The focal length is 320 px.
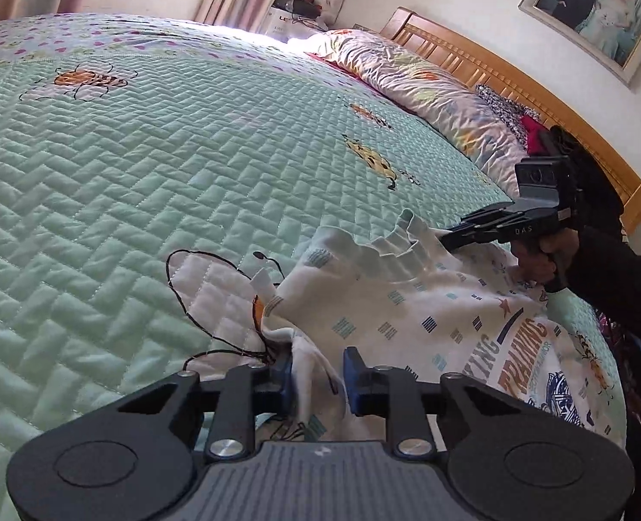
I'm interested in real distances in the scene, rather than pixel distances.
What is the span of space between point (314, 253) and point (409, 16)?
2022 millimetres

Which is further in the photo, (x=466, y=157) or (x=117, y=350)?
(x=466, y=157)

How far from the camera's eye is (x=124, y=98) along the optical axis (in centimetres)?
26.3

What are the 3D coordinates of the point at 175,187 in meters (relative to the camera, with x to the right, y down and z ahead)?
(-0.098, -0.051, 0.199)

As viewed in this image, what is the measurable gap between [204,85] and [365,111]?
16.56 inches

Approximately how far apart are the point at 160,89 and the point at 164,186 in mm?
223

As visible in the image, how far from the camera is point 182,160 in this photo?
0.224 m

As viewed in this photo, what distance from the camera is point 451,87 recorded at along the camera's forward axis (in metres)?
1.024

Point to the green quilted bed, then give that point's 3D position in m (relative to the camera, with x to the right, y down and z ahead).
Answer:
(145, 175), at (-0.120, -0.060, 0.194)

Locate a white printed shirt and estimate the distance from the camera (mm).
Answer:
(404, 308), 192 mm

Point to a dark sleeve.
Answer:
(609, 291)

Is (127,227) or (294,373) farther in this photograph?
(127,227)

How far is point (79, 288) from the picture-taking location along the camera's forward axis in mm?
117

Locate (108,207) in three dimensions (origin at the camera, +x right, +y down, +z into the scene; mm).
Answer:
(-125, -33, 158)

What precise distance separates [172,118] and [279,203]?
0.153 m

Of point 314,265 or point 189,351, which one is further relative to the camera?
point 314,265

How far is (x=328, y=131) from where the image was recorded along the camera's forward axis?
43.2 centimetres

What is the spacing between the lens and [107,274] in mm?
129

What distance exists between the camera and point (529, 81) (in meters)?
1.147

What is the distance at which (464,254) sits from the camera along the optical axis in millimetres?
324
